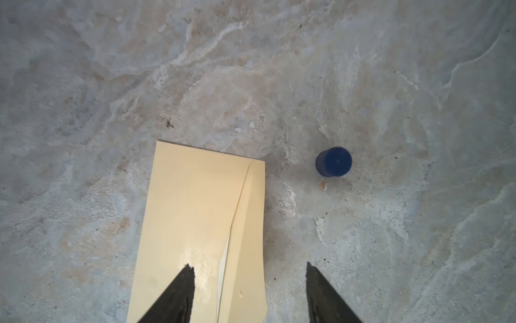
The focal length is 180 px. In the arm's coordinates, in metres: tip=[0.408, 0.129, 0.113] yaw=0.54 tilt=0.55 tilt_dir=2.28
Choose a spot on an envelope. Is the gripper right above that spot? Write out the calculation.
Envelope: at (203, 219)
Where the gripper would land: (256, 233)
Offset right in the image ≈ -0.056 m
Offset up in the image ≈ 0.013 m
Image right, in the arm's axes = (cos(yaw), sin(yaw)) = (cos(0.54), sin(0.54)) = (0.858, 0.514)
Image up, in the arm's axes = (-sin(yaw), cos(yaw)) = (-0.514, 0.858)
Move = offset right * image right + offset up * image up = -0.056 * (0.858, 0.514) + 0.013 * (-0.514, 0.858) = (-0.055, -0.018) m
New position = tip + move = (0.408, 0.129) + (-0.055, -0.018) = (0.353, 0.111) m
Length of the move = sqrt((-0.055)^2 + (-0.018)^2) = 0.058 m
Lined up (within 0.02 m)? 0.058 >= 0.02, so no
